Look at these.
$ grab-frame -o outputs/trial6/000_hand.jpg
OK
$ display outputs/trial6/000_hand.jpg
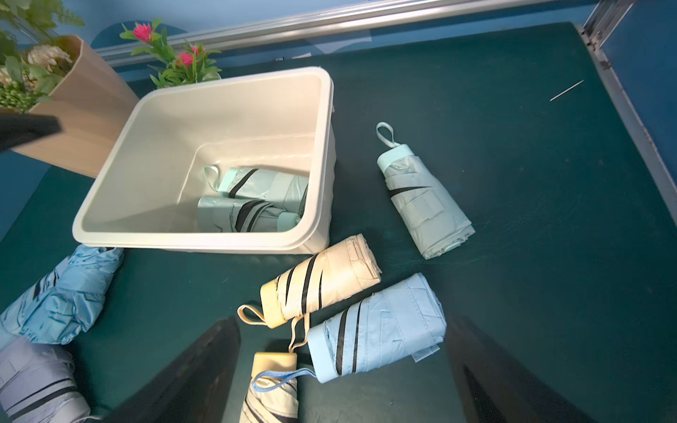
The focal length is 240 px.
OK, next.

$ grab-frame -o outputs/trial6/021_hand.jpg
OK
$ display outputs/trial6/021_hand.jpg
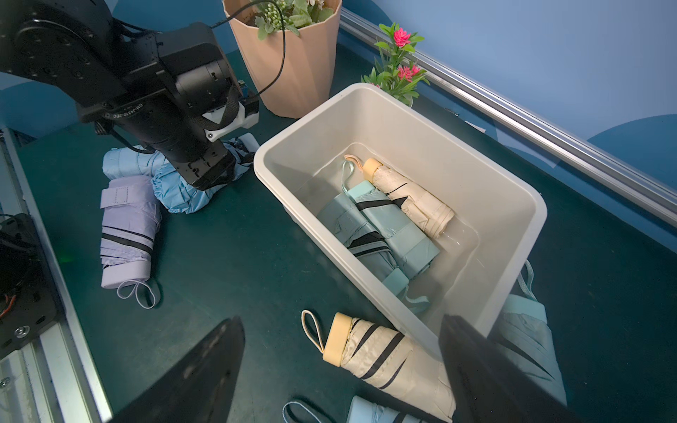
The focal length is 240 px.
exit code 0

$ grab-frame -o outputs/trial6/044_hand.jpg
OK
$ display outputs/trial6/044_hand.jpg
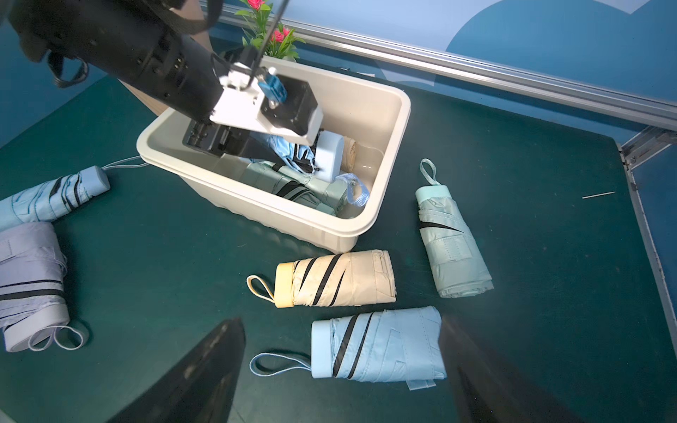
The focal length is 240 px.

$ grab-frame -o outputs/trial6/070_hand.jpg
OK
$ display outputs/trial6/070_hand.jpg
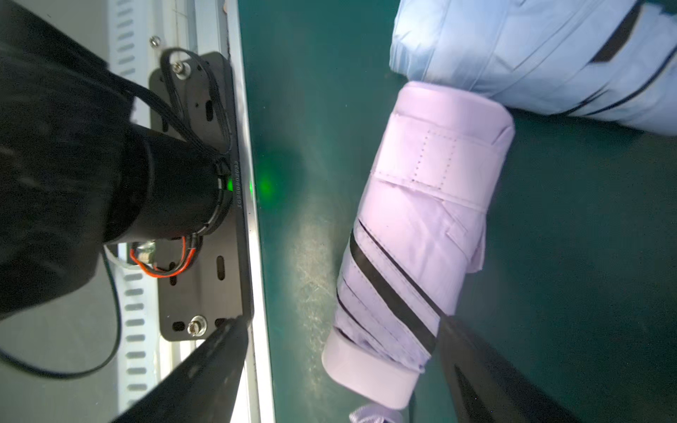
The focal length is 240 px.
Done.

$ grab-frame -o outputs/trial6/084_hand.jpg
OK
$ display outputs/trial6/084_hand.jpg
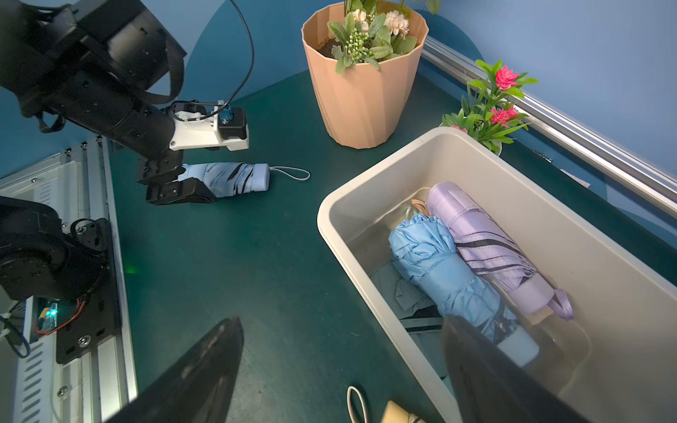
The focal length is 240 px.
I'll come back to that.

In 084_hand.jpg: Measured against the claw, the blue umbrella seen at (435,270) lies right.
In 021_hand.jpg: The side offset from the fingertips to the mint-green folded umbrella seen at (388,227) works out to 7.5 centimeters right.
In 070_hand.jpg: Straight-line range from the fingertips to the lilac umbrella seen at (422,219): 6.3 centimeters.
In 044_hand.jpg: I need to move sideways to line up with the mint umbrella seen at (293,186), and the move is 6.9 centimeters left.
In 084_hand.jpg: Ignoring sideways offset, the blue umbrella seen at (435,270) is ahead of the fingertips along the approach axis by 14.8 centimeters.
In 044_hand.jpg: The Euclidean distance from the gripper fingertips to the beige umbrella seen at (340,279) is 22.1 centimeters.
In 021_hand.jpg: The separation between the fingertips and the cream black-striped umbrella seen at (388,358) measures 23.9 centimeters.
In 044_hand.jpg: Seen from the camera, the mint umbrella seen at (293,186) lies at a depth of 36.0 centimeters.
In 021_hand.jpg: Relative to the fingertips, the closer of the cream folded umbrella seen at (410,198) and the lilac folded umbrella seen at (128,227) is the cream folded umbrella.
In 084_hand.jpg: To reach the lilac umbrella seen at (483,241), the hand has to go right.
